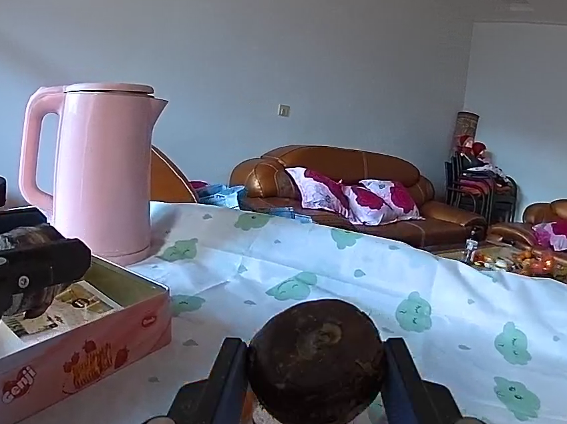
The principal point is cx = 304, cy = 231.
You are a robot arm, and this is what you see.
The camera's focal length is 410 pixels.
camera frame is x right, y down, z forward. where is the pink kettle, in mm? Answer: (-256, -48, 449)
